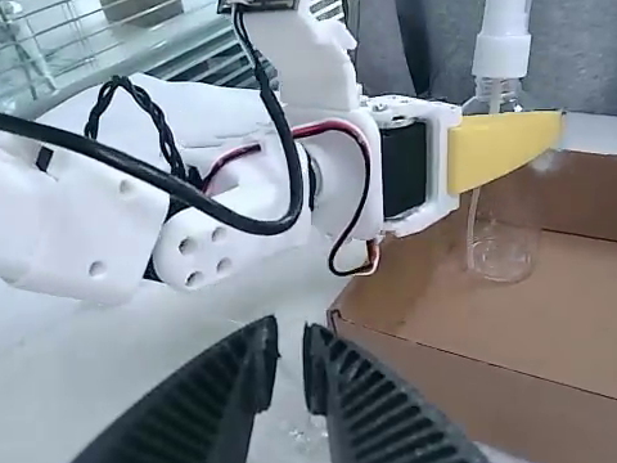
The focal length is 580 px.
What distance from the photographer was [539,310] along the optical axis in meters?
0.28

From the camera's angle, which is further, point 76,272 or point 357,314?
point 357,314

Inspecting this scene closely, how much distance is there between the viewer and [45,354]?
325 mm

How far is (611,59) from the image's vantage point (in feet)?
1.30

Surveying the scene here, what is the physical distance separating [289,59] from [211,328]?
0.17 metres

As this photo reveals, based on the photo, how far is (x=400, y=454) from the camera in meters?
0.09

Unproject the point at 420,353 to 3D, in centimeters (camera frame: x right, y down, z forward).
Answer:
(4.2, 4.6, 21.6)

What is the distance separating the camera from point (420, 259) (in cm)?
30.4

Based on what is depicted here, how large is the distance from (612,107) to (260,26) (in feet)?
1.06

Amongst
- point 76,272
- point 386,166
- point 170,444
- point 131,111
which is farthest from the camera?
point 131,111

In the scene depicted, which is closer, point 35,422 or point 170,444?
point 170,444

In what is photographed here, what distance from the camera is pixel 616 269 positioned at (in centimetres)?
29.5

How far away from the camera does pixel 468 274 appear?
1.029 feet

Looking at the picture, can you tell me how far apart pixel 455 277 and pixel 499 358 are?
0.197 ft

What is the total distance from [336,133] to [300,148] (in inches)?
0.61

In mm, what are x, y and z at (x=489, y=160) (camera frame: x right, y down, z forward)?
(69, -27, 222)

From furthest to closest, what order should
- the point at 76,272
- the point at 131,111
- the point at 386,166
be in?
the point at 131,111, the point at 386,166, the point at 76,272

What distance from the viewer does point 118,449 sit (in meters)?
0.09

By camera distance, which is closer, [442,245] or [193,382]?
[193,382]

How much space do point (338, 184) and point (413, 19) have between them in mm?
341

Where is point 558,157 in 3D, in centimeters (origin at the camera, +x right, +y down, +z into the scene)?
(12.8, -3.8, 29.9)

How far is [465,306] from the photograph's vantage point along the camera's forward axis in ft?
0.96

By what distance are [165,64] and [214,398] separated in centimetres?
82.4
